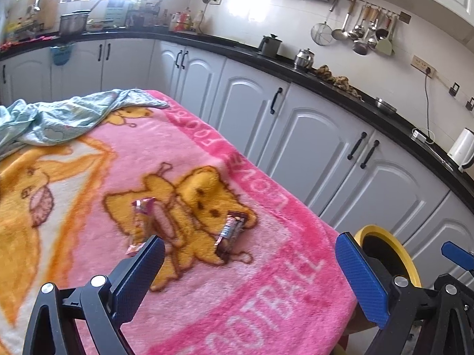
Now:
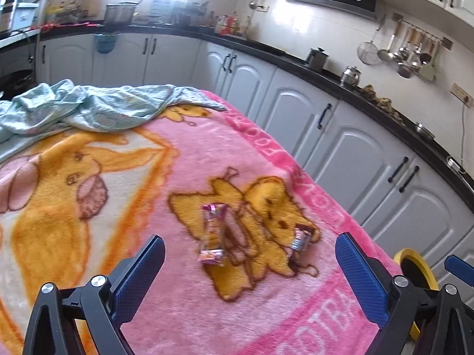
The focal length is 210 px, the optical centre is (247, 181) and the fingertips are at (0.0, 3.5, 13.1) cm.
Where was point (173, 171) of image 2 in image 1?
[109, 173]
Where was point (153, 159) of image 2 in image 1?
[93, 164]
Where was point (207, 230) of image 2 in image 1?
[134, 225]
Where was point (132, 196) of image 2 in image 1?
[73, 200]
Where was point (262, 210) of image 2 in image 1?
[191, 200]
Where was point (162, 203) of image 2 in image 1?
[98, 204]
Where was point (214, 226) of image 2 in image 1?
[138, 221]
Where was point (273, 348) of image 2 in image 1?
[202, 338]
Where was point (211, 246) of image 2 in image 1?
[137, 239]
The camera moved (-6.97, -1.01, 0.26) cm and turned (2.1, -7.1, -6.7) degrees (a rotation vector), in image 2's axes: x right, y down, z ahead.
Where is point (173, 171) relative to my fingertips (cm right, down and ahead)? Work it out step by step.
Same point in image 1: (109, 173)
Lens distortion: too large to triangulate
Depth ≈ 31.5 cm
Right of the camera ≈ -11.7 cm
Down from the camera ≈ -1.5 cm
From the fingertips = (right, down, depth) − fingertips = (-11.7, -1.5, 31.5) − (0.0, 3.5, 13.1) = (-11.7, -5.0, 18.4) cm
Would the fingertips close on that exact spot? no
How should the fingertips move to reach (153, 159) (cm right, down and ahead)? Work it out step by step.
Same point in image 1: (93, 164)
Lens distortion: too large to triangulate
Depth ≈ 31.9 cm
Right of the camera ≈ -15.5 cm
Down from the camera ≈ -3.6 cm
From the fingertips = (right, down, depth) − fingertips = (-15.5, -3.6, 31.9) − (0.0, 3.5, 13.1) = (-15.5, -7.1, 18.8) cm
Would the fingertips close on that exact spot? no
